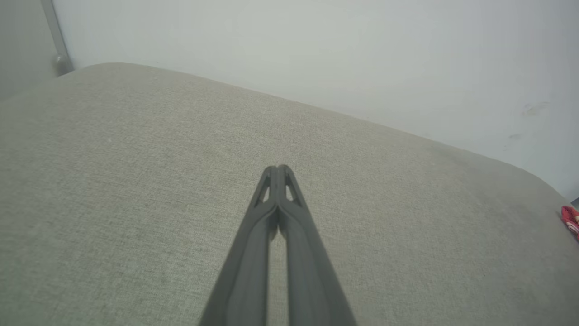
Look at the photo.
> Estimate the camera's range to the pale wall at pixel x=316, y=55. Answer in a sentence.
The pale wall at pixel x=316, y=55 sits about 59.3 centimetres away.
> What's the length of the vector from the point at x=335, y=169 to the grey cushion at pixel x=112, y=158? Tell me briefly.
Close to 26.7 centimetres.
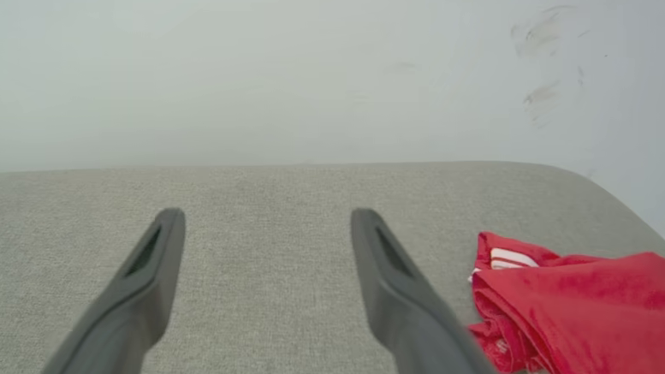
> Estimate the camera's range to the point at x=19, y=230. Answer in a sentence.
The point at x=19, y=230 sits about 36.7 centimetres away.
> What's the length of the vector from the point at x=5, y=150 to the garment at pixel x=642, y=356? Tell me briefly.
Close to 88.2 centimetres.
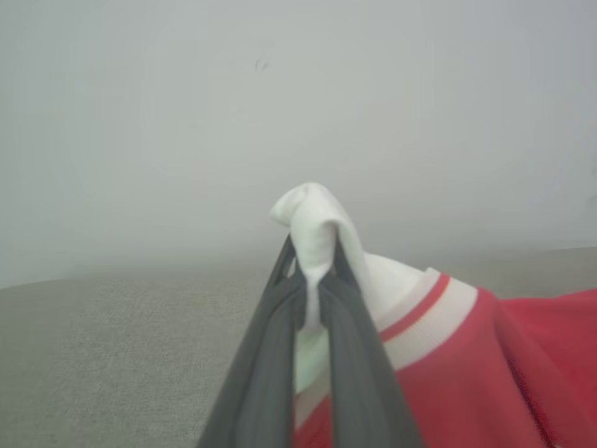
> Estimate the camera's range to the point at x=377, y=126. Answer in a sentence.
The point at x=377, y=126 sits about 51.3 centimetres away.
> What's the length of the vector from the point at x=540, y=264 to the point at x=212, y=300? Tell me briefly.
Close to 48.7 centimetres.
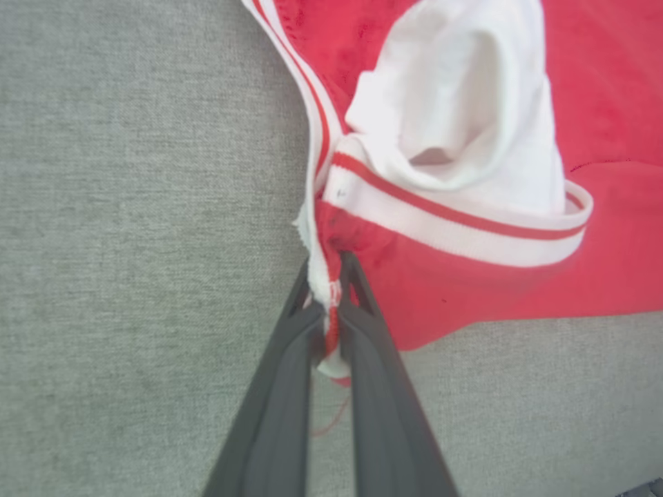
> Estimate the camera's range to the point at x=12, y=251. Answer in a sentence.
The point at x=12, y=251 sits about 12.0 centimetres away.
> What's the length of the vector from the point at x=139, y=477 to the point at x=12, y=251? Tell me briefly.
Close to 9.4 centimetres.
